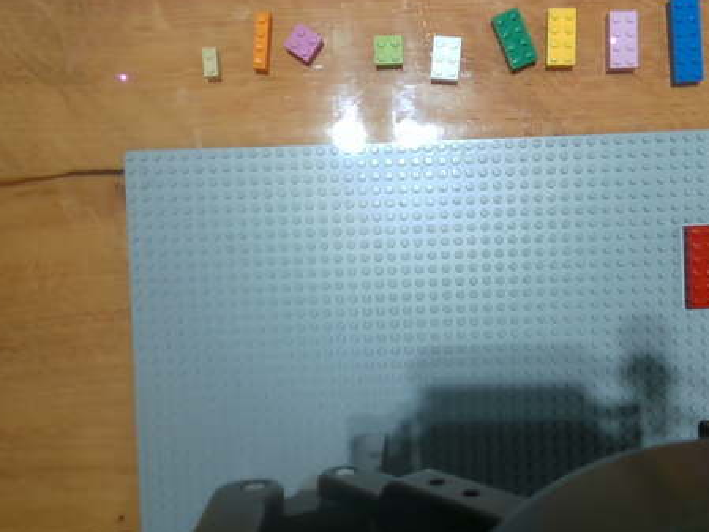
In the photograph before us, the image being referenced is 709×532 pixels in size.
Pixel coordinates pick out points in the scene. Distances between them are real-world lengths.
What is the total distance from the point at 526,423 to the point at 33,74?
357mm

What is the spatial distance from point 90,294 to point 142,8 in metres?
0.17

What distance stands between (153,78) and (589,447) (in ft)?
1.11

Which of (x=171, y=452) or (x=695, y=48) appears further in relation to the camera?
(x=171, y=452)

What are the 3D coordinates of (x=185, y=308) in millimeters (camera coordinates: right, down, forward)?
(-100, 25, 435)

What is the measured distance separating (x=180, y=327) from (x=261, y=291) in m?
0.05

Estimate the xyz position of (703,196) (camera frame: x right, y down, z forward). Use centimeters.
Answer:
(20.6, -4.1, 40.7)

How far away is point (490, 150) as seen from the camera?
0.42 meters

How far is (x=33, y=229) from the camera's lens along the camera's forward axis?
44.4 centimetres

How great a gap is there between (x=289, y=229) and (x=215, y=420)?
0.401ft

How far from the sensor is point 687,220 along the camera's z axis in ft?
1.34

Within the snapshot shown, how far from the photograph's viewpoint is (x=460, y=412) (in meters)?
0.42

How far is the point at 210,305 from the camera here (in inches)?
17.07

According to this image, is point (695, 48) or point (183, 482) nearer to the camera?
point (695, 48)

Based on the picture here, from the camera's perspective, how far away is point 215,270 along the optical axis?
1.421 feet

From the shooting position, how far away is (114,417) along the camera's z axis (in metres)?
0.44

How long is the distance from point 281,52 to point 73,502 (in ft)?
0.97

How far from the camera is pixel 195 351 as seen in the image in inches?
17.12

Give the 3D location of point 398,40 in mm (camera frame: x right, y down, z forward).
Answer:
(26, -130, 412)

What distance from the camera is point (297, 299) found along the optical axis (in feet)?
1.41

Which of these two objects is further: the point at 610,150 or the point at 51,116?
the point at 51,116
